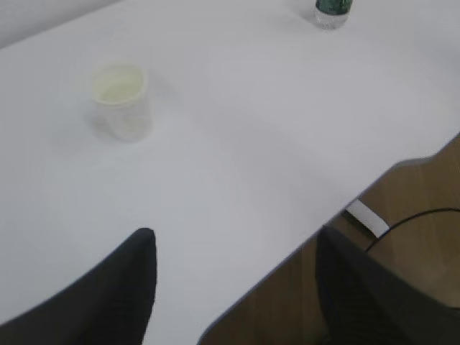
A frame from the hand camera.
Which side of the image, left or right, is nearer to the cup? Left.
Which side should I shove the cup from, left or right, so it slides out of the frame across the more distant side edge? Left.
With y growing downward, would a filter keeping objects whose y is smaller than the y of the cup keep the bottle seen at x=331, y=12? Yes.
